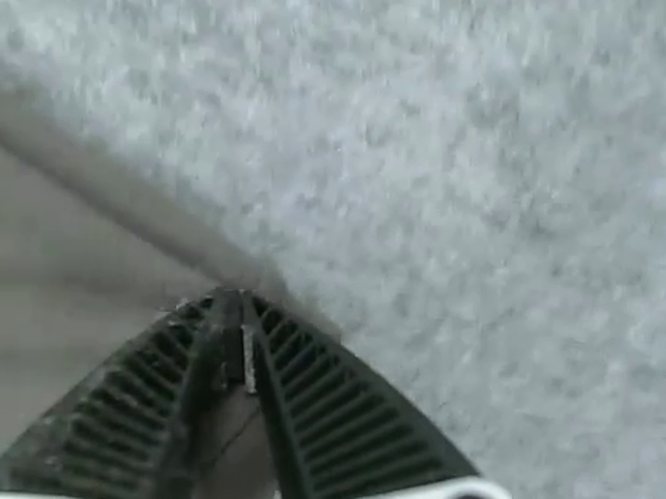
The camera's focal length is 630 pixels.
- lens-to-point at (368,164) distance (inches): 5.9
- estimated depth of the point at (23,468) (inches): 3.2
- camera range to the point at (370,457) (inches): 3.6
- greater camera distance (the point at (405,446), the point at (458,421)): point at (458,421)
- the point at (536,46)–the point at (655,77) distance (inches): 1.4
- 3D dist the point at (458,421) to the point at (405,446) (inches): 3.3
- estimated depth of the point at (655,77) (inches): 6.6
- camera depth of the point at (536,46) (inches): 6.1
